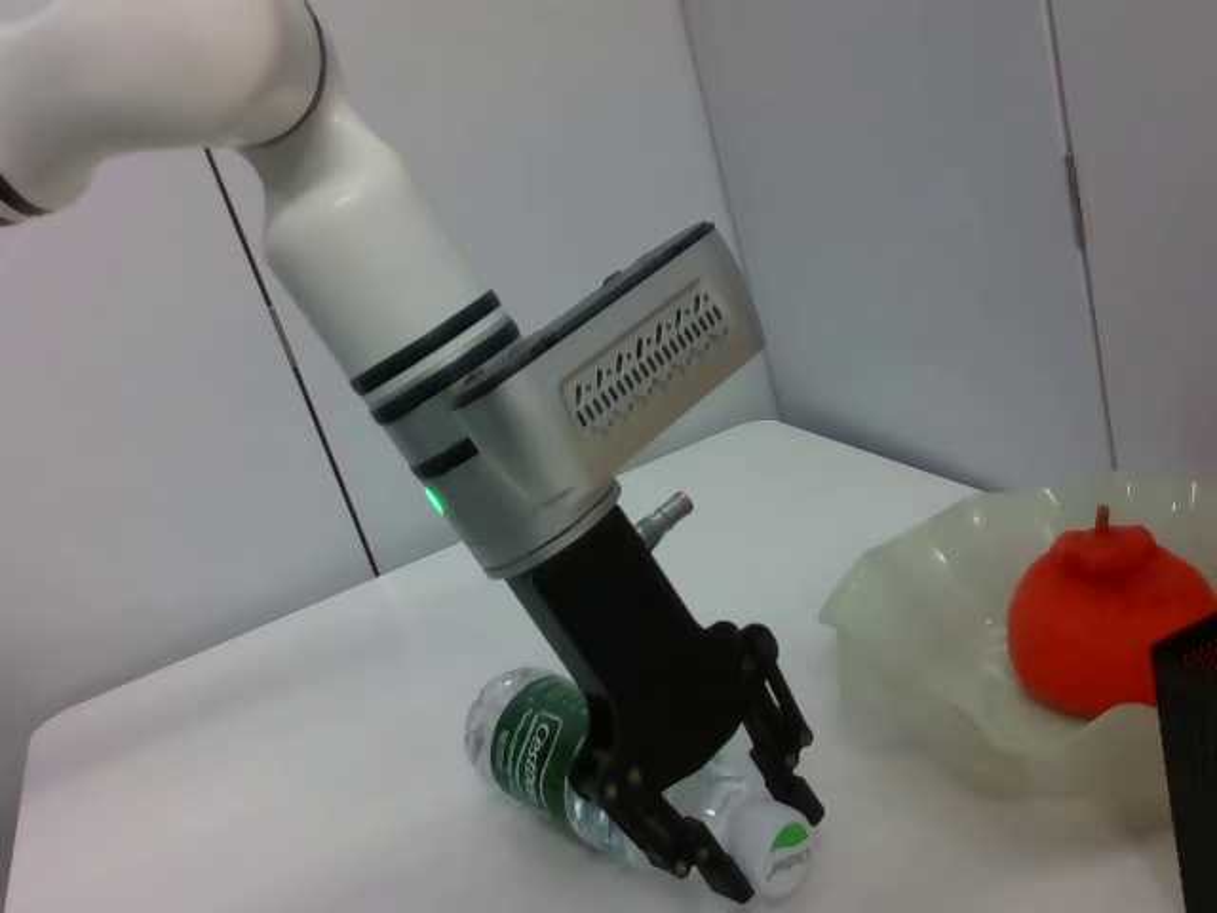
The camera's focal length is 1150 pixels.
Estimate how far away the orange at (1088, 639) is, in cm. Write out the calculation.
Physical size ≈ 8.3 cm
Edges: (1045, 704), (1154, 541)
Apparent size = √((1154 − 1045)² + (704 − 541)²) = 196 px
Depth = focal length × physical size / apparent size = 1150 × 8.3 / 196 = 48.7 cm
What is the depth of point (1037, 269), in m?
0.61
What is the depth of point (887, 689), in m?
0.50
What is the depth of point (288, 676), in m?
0.75
